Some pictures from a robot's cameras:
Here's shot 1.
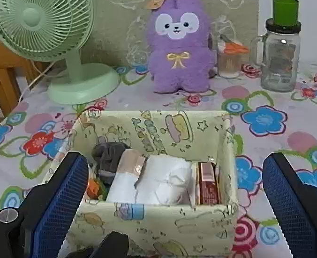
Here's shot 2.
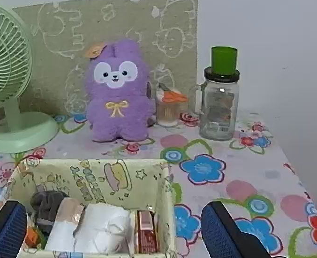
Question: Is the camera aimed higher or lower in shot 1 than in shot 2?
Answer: lower

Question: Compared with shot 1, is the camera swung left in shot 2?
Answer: no

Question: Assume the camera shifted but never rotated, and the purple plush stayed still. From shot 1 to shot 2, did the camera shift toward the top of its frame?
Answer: yes

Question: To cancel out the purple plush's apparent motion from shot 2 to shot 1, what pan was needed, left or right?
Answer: right

